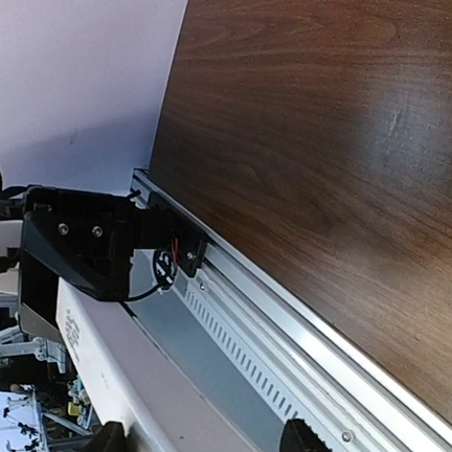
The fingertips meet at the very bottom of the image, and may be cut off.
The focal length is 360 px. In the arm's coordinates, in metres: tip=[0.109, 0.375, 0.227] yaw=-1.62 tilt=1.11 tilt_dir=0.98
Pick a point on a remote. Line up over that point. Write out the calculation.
Remote: pixel (162, 398)
Where the gripper would land: (204, 438)
Offset right in the picture ≈ -0.006 m
Offset up in the picture ≈ 0.013 m
Picture right, in the arm's axes = (cos(yaw), sin(yaw)) = (cos(-1.62), sin(-1.62)) = (-0.049, -0.999)
Picture up, in the arm's axes = (-sin(yaw), cos(yaw)) = (0.999, -0.049)
Move = offset right × picture right + offset up × picture up = -0.006 × (-0.049, -0.999) + 0.013 × (0.999, -0.049) = (0.013, 0.005) m
New position = tip + move = (0.109, 0.375) + (0.013, 0.005) = (0.122, 0.380) m
Length of the move = √(0.013² + 0.005²) = 0.014 m
Lined up to begin with (within 0.02 m)? 0.014 < 0.02, so yes
